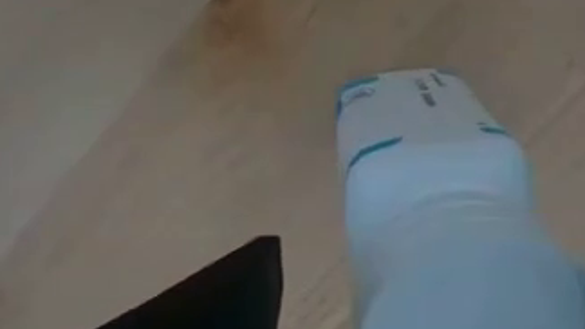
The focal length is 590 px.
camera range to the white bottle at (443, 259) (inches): 3.5
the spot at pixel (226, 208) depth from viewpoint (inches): 7.1
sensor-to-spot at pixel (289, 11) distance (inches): 6.2
